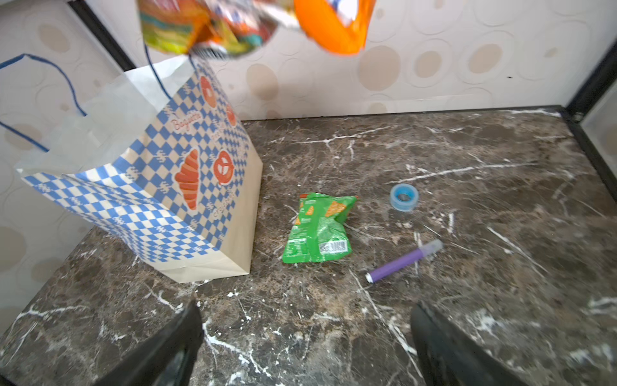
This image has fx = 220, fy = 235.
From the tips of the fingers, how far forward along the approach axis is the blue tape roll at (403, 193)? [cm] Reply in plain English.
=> In the pointing direction, the distance still to close between the jaws and the blue tape roll at (403, 193) is 31 centimeters.
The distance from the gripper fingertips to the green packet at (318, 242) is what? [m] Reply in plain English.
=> The green packet at (318, 242) sits 0.27 meters from the gripper's fingertips.
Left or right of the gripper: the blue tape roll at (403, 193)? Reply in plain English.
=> To grasp the blue tape roll at (403, 193), the jaws have to slide right.
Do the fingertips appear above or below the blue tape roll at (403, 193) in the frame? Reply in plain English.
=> In the frame, the fingertips are below the blue tape roll at (403, 193).
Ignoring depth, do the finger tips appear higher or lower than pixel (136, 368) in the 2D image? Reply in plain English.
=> The finger tips are higher in the 2D image.
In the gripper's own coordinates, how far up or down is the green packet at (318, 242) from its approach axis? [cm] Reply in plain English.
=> For the arm to point straight at the green packet at (318, 242), its up/down shift in gripper coordinates is 15 centimeters down.
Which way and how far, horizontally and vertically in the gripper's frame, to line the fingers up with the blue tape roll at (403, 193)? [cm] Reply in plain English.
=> The sideways and vertical offset from the gripper's axis to the blue tape roll at (403, 193) is 19 centimeters to the right and 11 centimeters down.
